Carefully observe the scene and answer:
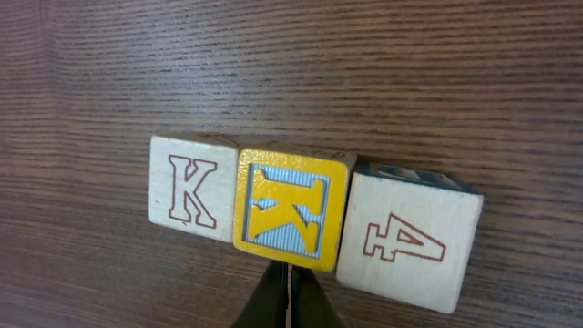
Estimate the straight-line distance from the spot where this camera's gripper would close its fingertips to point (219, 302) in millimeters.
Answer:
48

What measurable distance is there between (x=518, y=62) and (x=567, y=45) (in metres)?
0.011

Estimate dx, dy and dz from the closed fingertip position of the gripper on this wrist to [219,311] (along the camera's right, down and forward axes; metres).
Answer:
(-0.030, 0.028, 0.031)

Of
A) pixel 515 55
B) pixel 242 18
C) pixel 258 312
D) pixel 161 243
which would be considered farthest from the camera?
pixel 161 243

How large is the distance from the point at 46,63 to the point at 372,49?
14.7cm

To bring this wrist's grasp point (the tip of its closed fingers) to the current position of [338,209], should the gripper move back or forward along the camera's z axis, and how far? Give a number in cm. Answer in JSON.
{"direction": "back", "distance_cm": 2.1}

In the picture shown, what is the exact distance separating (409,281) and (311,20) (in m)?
0.084

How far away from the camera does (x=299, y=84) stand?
10.3cm

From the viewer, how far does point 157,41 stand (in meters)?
0.118

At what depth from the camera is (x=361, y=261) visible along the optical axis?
74mm

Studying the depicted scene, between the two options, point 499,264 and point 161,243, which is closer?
point 499,264

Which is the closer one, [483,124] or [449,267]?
[449,267]

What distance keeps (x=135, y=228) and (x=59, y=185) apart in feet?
0.159

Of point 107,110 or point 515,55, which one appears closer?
point 515,55

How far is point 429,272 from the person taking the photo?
0.226 feet

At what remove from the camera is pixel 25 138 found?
5.82 inches

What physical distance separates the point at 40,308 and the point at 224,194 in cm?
15.7

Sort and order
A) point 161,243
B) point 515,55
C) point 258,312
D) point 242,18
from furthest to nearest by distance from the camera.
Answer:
point 161,243 → point 242,18 → point 515,55 → point 258,312

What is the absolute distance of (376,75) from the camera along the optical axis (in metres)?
0.096

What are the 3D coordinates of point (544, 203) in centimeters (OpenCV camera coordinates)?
(7.5, 1.2, 8.6)

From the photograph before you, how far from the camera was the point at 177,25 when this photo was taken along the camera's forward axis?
0.115m

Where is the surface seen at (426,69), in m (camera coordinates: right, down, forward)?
(0.043, -0.029, 0.091)

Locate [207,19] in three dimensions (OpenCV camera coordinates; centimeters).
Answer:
(-3.1, -5.4, 11.1)

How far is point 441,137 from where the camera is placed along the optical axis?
0.092 metres

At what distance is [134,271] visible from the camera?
0.449ft

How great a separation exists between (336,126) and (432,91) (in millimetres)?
31

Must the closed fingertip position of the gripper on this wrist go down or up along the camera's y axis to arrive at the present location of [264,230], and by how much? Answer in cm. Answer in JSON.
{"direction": "up", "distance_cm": 1.7}
